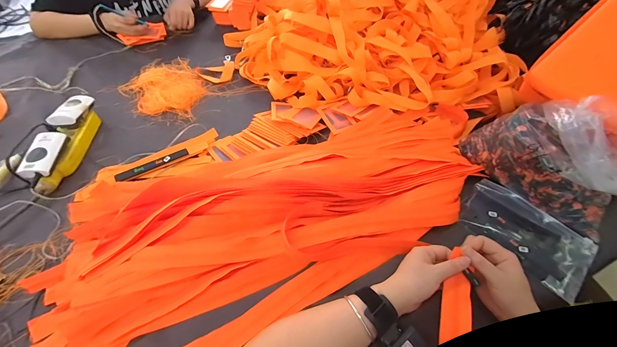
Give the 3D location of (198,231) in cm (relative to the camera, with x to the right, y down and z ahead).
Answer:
(-16.9, 8.9, 41.7)

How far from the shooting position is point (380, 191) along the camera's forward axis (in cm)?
47.8

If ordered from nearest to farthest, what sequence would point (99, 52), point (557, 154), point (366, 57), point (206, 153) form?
point (557, 154)
point (206, 153)
point (366, 57)
point (99, 52)

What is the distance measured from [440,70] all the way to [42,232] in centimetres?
89.3

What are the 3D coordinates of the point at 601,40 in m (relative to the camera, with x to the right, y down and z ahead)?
(0.717, -0.326, 0.667)

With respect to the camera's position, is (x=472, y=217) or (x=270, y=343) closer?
(x=270, y=343)

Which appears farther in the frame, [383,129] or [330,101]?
[330,101]

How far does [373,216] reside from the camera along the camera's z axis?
0.457 metres

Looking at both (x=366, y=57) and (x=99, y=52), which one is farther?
(x=99, y=52)

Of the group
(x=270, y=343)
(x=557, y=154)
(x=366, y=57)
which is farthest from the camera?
(x=366, y=57)

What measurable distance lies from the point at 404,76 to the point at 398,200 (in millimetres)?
343

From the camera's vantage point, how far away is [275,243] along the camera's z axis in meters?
0.416

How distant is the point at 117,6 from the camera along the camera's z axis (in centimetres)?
95.0

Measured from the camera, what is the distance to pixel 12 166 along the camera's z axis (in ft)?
1.598

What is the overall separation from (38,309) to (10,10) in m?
1.232

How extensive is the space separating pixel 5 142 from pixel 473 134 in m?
1.025

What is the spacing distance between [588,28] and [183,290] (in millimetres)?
1039

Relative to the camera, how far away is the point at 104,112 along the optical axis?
67.6 centimetres

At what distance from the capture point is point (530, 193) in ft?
1.536

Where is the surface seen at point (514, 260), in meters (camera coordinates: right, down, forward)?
(0.280, 0.118, 0.370)

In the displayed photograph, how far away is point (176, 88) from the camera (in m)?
0.697

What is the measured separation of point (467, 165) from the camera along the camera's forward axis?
0.527 m

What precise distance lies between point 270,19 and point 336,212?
609 millimetres
